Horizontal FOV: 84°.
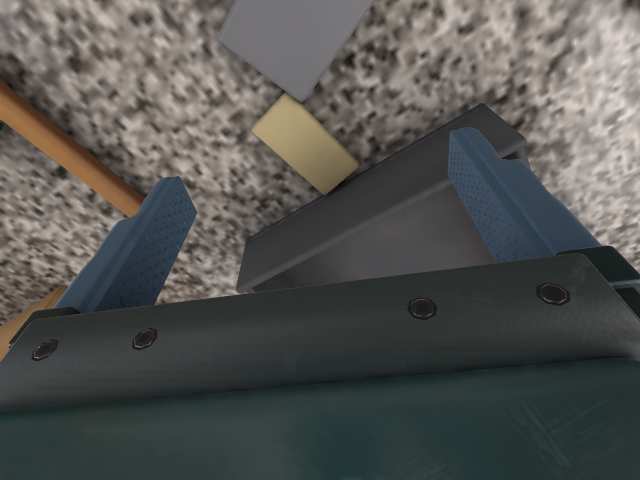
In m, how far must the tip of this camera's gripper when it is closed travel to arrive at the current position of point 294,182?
0.075

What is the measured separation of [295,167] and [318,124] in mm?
29

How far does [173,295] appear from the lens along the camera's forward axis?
285 mm

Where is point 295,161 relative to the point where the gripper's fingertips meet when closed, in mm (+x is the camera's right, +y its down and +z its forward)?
(-11, -19, 58)

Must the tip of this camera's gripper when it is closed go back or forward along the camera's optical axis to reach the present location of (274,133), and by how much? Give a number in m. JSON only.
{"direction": "forward", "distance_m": 0.047}

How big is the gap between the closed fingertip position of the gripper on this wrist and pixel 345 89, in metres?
0.068

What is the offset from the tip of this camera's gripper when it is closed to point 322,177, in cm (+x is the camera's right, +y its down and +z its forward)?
(0.4, -1.0, 6.5)

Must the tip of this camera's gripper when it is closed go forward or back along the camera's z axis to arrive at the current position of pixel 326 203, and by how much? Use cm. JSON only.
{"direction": "forward", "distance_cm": 6.7}

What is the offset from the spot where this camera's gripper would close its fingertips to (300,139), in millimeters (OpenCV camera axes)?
(-8, -29, 50)

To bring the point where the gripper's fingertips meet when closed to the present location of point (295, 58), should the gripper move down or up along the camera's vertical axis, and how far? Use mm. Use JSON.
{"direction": "up", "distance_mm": 60}

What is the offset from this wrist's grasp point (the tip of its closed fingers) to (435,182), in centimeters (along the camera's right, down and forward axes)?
(5.8, 0.0, 2.1)

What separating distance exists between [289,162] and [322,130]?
0.089ft

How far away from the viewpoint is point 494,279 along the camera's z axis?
6.2 centimetres

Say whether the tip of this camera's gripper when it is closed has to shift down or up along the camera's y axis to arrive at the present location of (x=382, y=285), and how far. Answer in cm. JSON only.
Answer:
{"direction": "down", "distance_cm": 3.6}

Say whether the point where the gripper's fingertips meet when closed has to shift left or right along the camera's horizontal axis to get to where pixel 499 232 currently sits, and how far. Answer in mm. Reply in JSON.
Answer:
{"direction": "right", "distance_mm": 54}

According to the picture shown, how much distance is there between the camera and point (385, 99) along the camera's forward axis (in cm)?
19.3

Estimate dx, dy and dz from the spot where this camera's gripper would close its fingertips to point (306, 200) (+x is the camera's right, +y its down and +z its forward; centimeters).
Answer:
(-0.6, 0.2, 8.2)

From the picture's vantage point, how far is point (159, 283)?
0.411 feet

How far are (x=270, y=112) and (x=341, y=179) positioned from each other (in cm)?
5.7

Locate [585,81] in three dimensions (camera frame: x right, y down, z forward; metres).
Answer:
(0.142, -0.085, 0.190)
